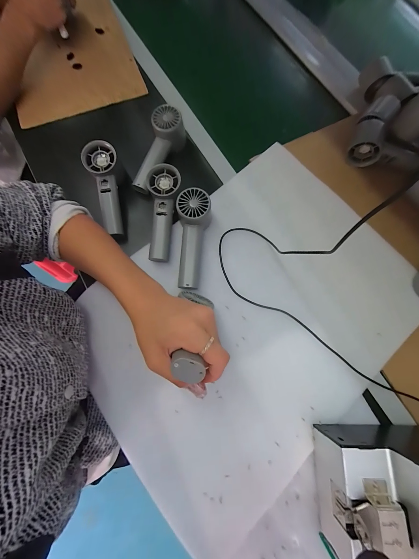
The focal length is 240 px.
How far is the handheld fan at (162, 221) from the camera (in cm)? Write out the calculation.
Opposite edges: (166, 164), (151, 261)
Real size ≈ 16.6 cm
Apparent size = sqrt((166 - 151)^2 + (261 - 164)^2) = 98 px
Depth = focal length * real size / apparent size = 240 * 16.6 / 98 = 40.7 cm
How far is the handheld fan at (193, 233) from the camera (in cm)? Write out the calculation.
Opposite edges: (193, 187), (193, 290)
Real size ≈ 16.8 cm
Apparent size = 290 - 187 = 103 px
Depth = focal length * real size / apparent size = 240 * 16.8 / 103 = 39.1 cm
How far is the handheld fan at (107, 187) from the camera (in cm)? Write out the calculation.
Opposite edges: (100, 139), (109, 234)
Real size ≈ 16.8 cm
Apparent size = sqrt((109 - 100)^2 + (234 - 139)^2) = 95 px
Depth = focal length * real size / apparent size = 240 * 16.8 / 95 = 42.4 cm
